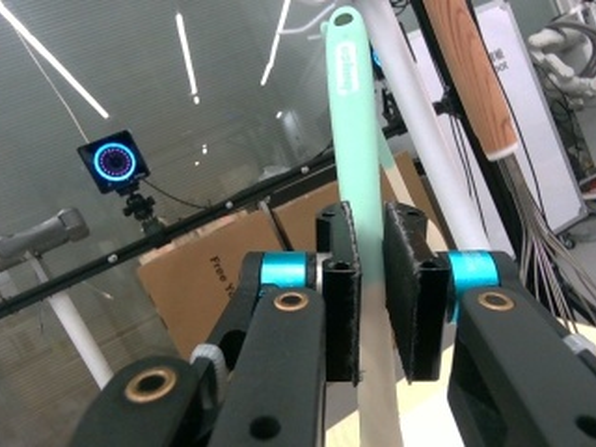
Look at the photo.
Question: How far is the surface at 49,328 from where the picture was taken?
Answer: 2.36 meters

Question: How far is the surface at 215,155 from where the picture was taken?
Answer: 2.60 meters

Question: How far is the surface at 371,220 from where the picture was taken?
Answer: 0.11 meters

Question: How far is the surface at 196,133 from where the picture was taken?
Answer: 2.57 meters

